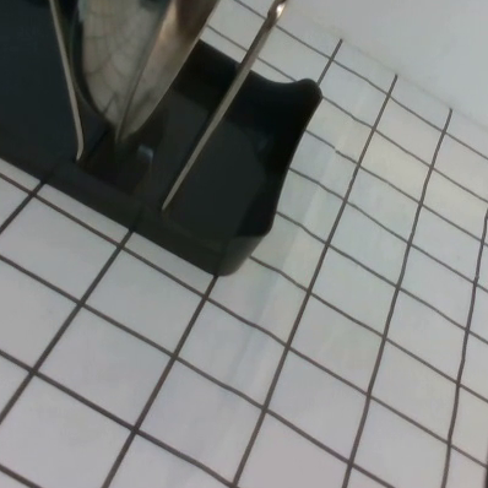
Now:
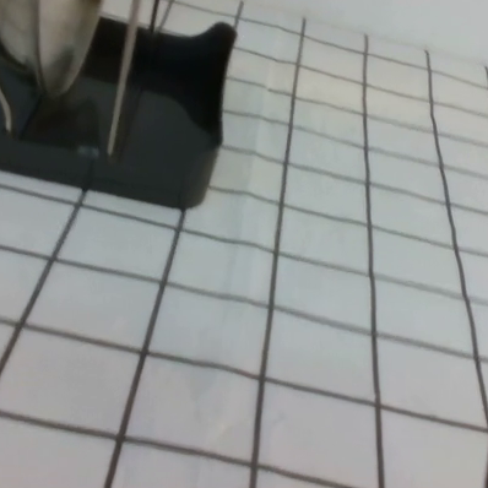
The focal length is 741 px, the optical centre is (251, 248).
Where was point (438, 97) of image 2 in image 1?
out of view
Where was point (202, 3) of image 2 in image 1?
[302, 33]
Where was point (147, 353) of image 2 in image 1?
[137, 432]
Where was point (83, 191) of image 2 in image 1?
[129, 232]
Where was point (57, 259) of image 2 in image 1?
[84, 304]
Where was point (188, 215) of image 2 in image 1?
[218, 283]
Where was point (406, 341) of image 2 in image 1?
[377, 475]
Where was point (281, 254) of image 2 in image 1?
[291, 349]
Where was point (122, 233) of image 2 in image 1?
[152, 290]
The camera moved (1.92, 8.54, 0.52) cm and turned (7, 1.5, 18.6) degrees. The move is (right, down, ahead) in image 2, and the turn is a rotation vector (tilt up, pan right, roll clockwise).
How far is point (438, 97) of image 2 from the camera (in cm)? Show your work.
Same point in image 1: out of view, so can't triangulate
Depth by eye ≈ 52.2 cm
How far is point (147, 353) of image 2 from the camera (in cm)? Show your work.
Same point in image 1: (137, 432)
Lens distortion: small
With the camera's turn undone = (137, 432) rotated by (-7, -1.5, -18.6) degrees = (195, 563)
Disparity in y = 563 - 353 = 210 px
Pixels from centre = 563 - 248 = 315 px
Depth = (focal length × move down - pixels from centre × move ahead) / disparity = (741 × 8.54 - 315 × 0.52) / 210 = (6328.14 - 163.8) / 210 = 6164.34 / 210 = 29.4 cm
